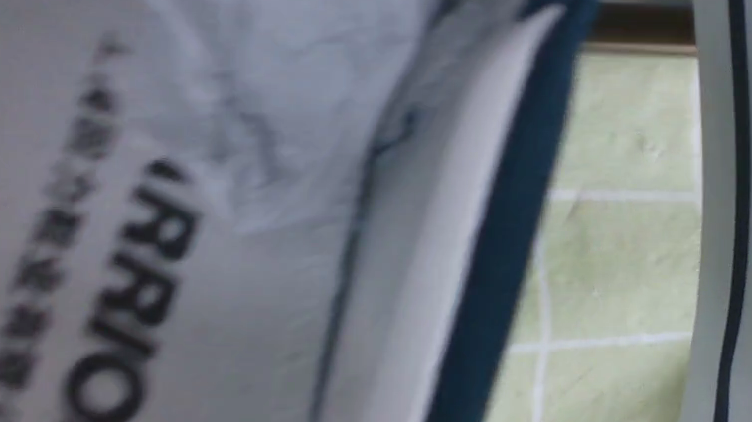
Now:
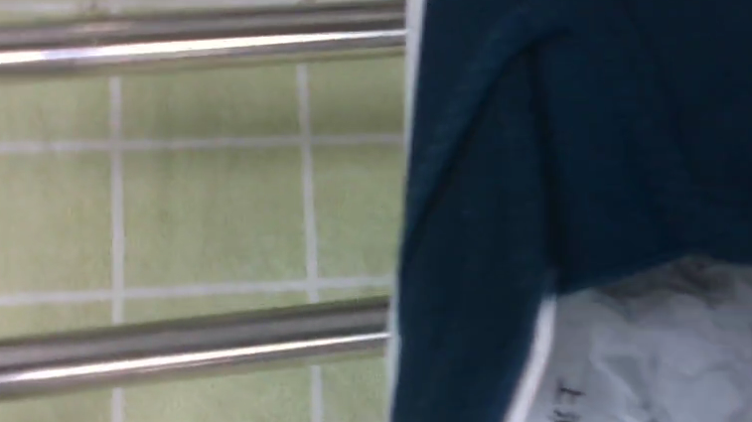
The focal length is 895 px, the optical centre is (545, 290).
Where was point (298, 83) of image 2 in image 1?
out of view
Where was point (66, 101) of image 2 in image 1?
out of view
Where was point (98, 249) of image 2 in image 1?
out of view
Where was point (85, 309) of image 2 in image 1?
out of view
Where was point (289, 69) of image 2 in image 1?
out of view
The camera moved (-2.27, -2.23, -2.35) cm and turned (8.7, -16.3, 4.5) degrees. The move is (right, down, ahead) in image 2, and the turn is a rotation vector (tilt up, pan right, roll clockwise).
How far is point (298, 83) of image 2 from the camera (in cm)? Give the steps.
Match in image 1: out of view, so can't triangulate
Estimated depth ≈ 24.9 cm
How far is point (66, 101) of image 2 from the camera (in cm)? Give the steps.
Match in image 1: out of view, so can't triangulate
Estimated depth ≈ 23.9 cm
